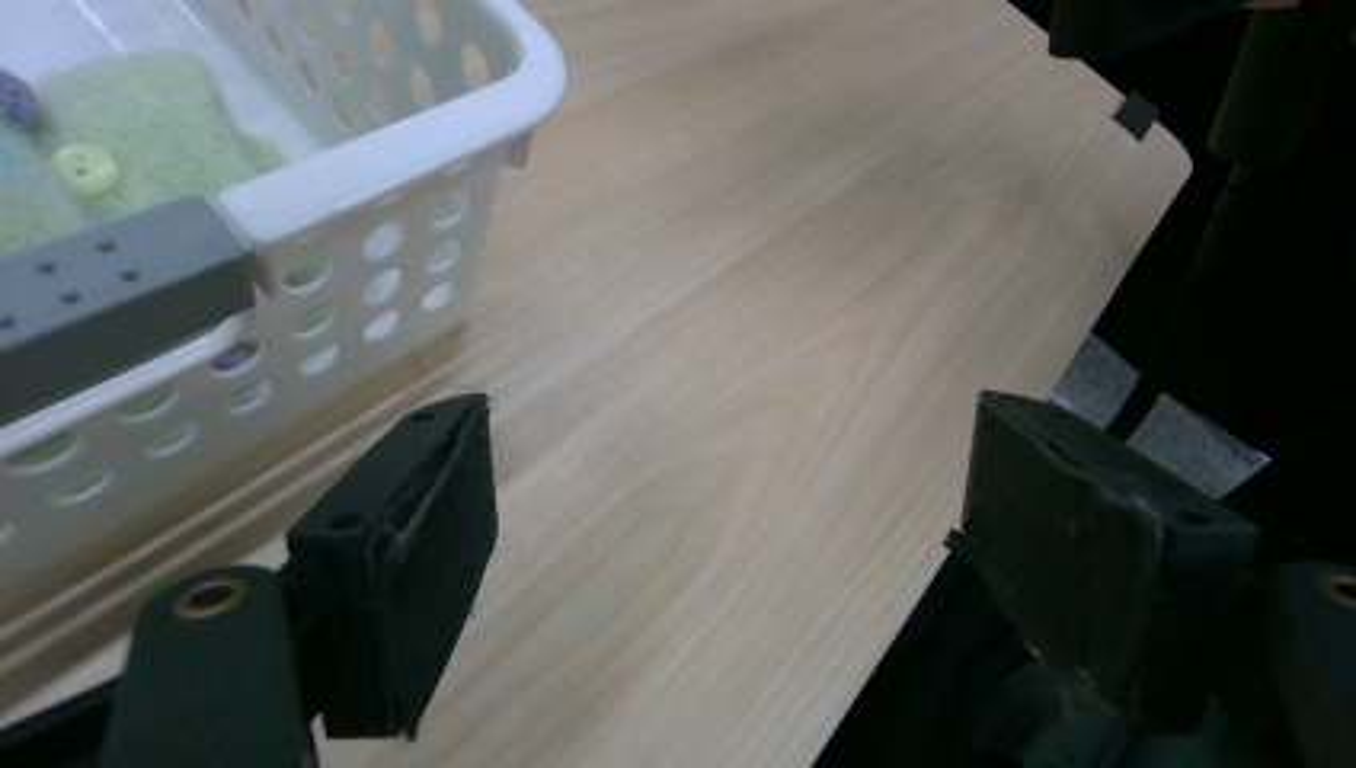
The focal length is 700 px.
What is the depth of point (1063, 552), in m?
0.08
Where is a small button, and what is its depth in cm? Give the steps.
Pixel: (87, 164)
Edge pixels: (67, 147), (108, 188)
Size in the image = sqrt((108 - 67)**2 + (188 - 147)**2) = 58 px
Physical size ~ 1.1 cm
Depth = focal length * physical size / size in the image = 700 * 1.1 / 58 = 13.3 cm
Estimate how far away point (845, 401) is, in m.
0.22
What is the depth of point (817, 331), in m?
0.23
